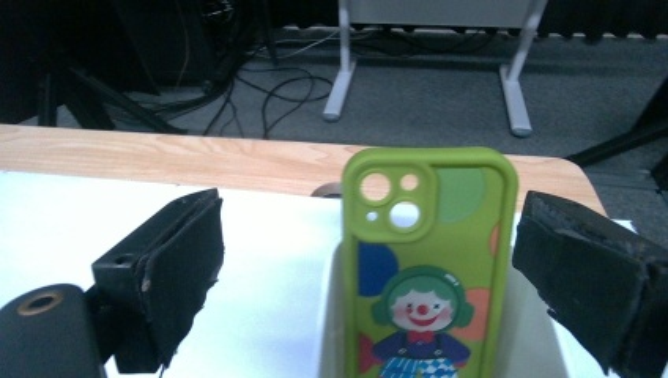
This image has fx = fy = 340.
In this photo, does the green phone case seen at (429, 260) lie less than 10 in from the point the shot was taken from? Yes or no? yes
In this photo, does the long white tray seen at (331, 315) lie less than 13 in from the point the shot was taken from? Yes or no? yes
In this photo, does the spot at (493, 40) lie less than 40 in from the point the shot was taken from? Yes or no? no
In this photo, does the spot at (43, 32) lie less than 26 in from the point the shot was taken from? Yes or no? no
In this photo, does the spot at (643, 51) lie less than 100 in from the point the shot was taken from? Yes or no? yes
